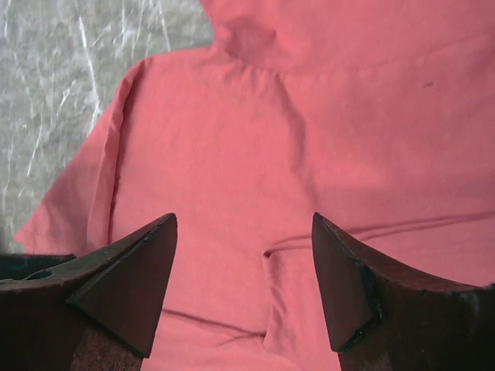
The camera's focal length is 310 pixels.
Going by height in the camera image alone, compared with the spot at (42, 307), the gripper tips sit higher.
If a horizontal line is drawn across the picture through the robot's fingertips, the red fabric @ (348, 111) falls above it.
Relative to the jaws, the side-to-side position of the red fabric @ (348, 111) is 7 cm to the right.
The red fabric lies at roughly 22 cm from the camera.
